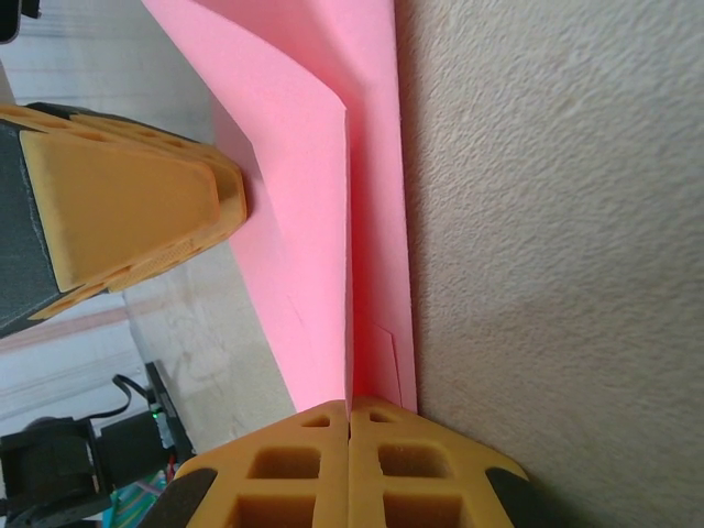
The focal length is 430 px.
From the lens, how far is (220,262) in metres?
0.17

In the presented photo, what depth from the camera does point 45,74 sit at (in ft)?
1.75

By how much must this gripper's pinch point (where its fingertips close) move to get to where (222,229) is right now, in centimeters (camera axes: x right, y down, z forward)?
(-3.7, -4.3, 3.1)

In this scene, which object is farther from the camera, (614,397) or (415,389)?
(415,389)

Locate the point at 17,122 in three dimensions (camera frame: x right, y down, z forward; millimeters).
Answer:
(-74, -31, 95)

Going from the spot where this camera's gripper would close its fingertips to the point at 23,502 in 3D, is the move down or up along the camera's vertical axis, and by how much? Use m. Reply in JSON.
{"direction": "down", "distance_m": 0.160}

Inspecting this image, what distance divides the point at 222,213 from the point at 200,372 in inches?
6.90

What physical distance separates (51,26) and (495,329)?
2.188 feet

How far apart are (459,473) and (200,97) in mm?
137

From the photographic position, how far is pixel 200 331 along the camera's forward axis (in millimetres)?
236

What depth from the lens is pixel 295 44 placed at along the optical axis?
8.1cm

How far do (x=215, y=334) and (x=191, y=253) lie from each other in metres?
0.09

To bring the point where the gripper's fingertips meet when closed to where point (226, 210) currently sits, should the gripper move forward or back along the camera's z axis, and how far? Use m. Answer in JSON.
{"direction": "forward", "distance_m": 0.028}

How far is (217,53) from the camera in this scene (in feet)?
0.35

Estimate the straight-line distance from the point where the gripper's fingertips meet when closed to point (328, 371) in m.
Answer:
0.02

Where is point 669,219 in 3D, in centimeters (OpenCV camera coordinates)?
(3.0, -0.4, 4.1)

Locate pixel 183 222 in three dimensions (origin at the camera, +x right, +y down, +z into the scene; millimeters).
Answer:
(-41, -10, 107)

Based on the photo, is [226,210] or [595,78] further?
[226,210]

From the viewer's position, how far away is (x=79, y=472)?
38.1cm

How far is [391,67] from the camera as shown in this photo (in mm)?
64

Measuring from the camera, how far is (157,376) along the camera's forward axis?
1.625ft

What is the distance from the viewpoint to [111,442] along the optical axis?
0.41m

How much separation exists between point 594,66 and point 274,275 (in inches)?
3.86

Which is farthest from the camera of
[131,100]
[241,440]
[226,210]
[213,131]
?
[131,100]

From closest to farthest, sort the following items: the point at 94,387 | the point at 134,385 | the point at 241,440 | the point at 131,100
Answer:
the point at 241,440
the point at 131,100
the point at 134,385
the point at 94,387

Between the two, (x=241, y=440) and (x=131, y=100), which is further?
(x=131, y=100)

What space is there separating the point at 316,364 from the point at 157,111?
153mm
